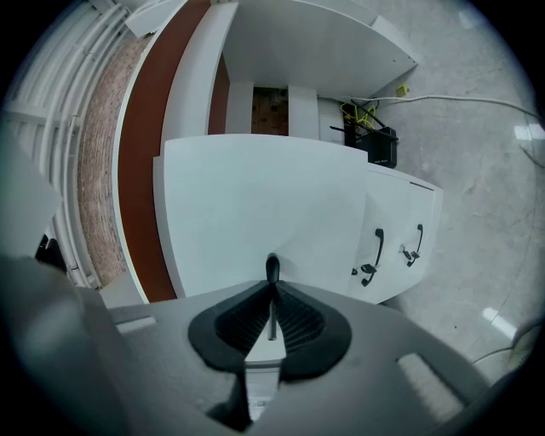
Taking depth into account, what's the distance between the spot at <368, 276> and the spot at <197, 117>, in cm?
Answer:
Roughly 39.7 centimeters.
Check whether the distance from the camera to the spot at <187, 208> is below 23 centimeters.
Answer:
yes
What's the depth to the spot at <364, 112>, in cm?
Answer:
Maybe 49.7 centimeters.
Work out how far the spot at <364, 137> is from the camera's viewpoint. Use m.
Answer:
Maybe 0.517 meters.
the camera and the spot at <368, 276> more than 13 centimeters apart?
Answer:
yes
